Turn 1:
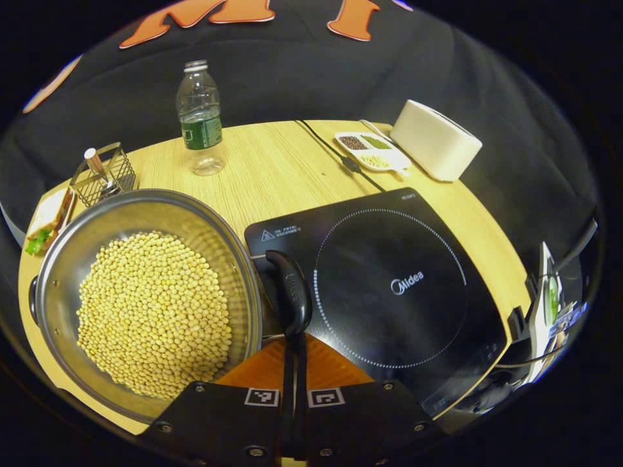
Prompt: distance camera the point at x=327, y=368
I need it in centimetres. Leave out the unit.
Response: 8.3

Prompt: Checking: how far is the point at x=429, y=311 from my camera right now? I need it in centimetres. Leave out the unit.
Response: 14.9

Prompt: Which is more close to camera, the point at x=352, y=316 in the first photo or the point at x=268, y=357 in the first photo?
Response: point at x=268, y=357 in the first photo

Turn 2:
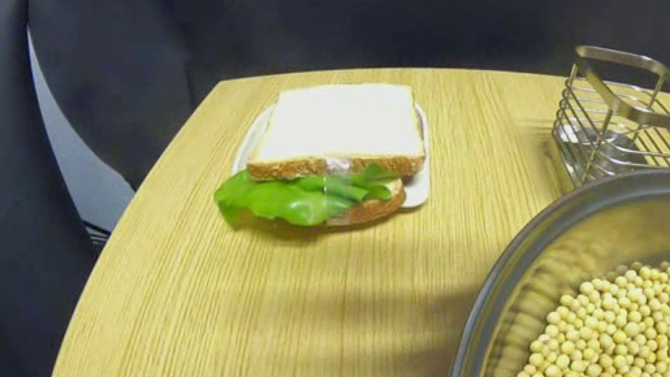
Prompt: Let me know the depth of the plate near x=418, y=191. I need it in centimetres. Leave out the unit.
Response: 30.6

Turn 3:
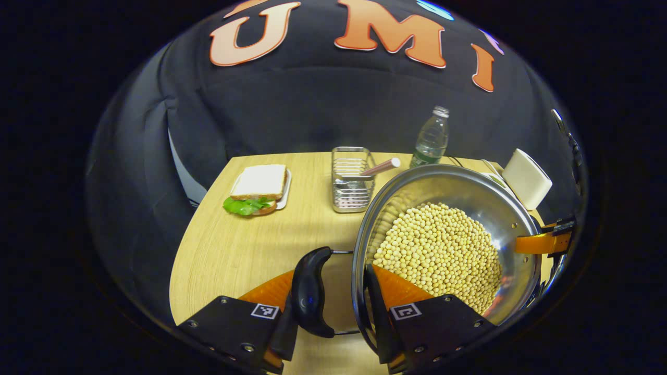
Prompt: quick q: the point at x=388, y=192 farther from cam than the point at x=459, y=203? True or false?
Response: False.

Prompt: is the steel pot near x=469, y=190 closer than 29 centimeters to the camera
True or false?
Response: True.

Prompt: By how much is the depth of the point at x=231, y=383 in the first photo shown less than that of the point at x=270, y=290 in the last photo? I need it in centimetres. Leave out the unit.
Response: 2.8

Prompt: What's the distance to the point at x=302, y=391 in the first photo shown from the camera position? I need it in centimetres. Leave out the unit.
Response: 6.3

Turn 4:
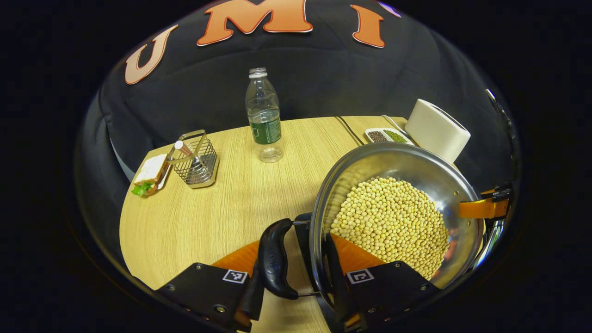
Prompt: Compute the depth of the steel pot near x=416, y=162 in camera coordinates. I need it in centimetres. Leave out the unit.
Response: 19.2

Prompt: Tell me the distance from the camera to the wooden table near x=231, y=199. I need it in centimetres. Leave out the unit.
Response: 24.5

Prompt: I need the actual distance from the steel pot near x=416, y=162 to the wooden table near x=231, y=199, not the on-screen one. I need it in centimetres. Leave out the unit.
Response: 33.9

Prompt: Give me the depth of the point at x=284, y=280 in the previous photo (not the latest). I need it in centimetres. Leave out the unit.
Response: 10.8

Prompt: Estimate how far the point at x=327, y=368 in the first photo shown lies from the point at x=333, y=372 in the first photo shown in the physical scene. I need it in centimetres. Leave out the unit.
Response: 0.5

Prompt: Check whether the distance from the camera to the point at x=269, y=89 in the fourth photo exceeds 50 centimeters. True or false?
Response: False.

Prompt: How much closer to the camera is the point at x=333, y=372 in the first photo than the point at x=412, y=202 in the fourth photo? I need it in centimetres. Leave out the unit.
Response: 10.3

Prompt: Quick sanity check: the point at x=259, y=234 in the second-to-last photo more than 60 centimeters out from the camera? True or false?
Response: False.

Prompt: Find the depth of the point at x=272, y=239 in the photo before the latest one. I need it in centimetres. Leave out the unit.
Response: 24.0

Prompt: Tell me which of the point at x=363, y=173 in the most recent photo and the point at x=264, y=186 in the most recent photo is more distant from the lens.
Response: point at x=264, y=186 in the most recent photo

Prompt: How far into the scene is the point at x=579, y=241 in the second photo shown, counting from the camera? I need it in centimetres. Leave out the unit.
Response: 16.5

